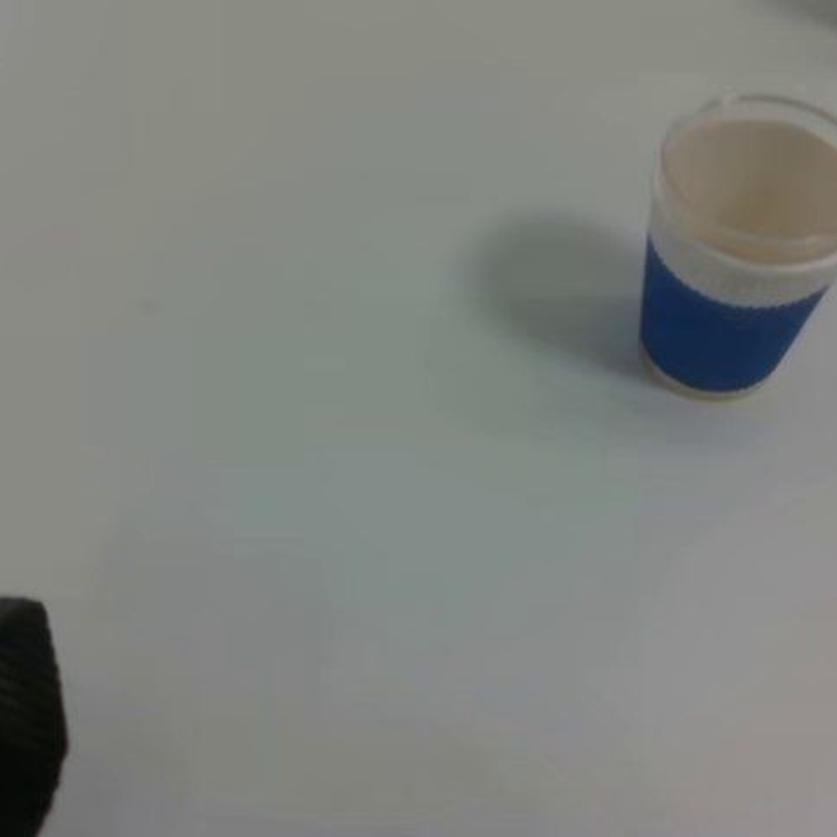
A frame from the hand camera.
<question>From the camera, how far is the blue-sleeved paper cup? Measure in mm. Just the number.</question>
<answer>323</answer>
<question>Would you say the blue-sleeved paper cup is wider than 43 millimetres? (Y/N)</question>
<answer>Y</answer>
<question>real length of the blue-sleeved paper cup? Measure in mm. Just the number.</question>
<answer>106</answer>
<question>What's the distance to the white table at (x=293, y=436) from the camera position? Measure in mm. Just the number.</question>
<answer>386</answer>
